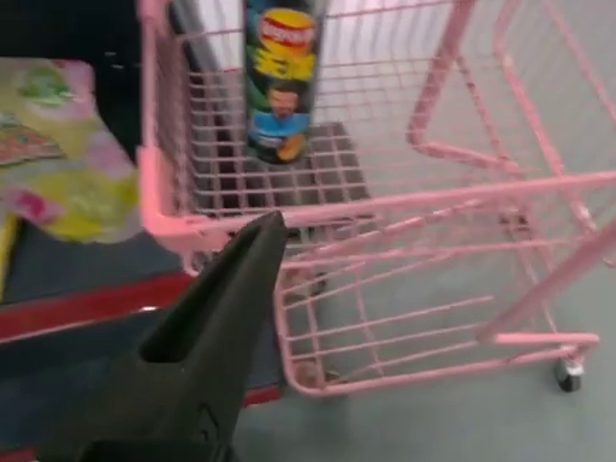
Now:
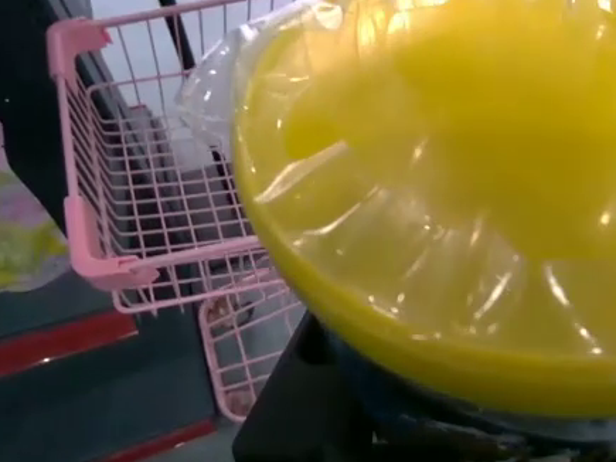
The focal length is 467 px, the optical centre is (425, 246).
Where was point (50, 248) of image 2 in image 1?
[133, 202]
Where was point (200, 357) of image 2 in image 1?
[271, 324]
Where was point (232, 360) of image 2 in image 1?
[302, 330]
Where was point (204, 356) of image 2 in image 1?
[274, 323]
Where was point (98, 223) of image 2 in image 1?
[174, 178]
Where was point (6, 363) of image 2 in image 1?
[90, 312]
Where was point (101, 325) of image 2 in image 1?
[177, 284]
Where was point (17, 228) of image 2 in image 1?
[104, 179]
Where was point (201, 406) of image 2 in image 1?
[270, 372]
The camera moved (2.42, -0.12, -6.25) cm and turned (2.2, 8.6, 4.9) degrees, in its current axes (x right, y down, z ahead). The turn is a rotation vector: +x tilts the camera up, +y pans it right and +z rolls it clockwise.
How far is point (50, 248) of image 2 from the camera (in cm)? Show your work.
In image 1: (133, 202)
Lens distortion: small
Corrected for the turn = (133, 202) rotated by (-2.2, -8.6, -4.9) degrees = (23, 247)
Shift in x = 23 − 50 = -27 px
Pixels from centre = 23 − 425 = -402 px
Depth = (focal length × move right − pixels from centre × move ahead) / shift = (467 × 2.42 − (-402) × (-6.25)) / (-27) = (1130.14 − 2512.5) / (-27) = -1382.36 / (-27) = 51.2 cm
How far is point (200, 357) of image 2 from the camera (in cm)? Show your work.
In image 1: (271, 324)
Lens distortion: small
Corrected for the turn = (271, 324) rotated by (-2.2, -8.6, -4.9) degrees = (196, 365)
Shift in y = 365 − 357 = 8 px, too small to triangulate
Estimated depth ≈ 91.0 cm
